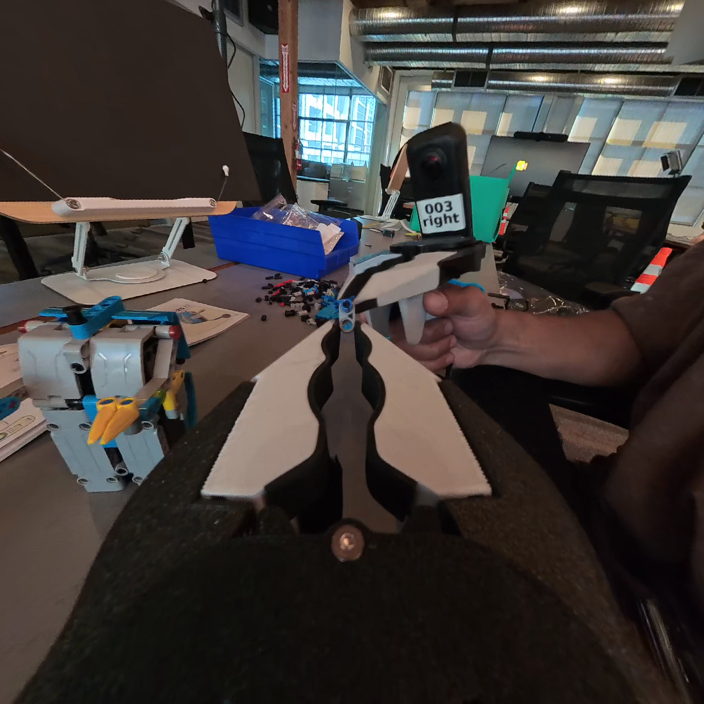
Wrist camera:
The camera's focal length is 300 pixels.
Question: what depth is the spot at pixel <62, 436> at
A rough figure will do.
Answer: About 0.17m

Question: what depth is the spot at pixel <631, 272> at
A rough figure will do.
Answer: About 1.07m

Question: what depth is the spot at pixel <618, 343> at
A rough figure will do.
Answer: About 0.33m

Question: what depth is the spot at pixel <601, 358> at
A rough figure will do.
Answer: About 0.33m

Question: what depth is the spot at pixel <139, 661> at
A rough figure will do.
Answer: About 0.04m

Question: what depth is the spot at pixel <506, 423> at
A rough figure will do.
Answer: About 0.27m

